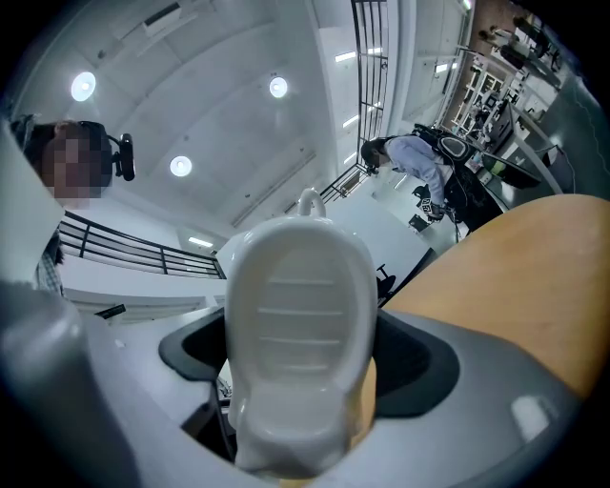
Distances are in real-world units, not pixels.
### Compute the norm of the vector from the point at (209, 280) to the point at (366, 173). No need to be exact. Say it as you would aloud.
Five hundred twenty-one centimetres.

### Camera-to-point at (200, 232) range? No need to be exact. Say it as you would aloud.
Three hundred ninety-four centimetres.

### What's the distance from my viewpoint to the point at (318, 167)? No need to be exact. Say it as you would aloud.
Five hundred thirty-nine centimetres.

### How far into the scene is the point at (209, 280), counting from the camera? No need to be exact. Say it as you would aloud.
Two hundred forty-nine centimetres.

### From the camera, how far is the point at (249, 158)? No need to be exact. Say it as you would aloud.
Three hundred sixty-seven centimetres.

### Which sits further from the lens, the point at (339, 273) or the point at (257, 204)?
The point at (257, 204).

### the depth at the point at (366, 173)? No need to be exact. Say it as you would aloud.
Four hundred twenty-two centimetres.

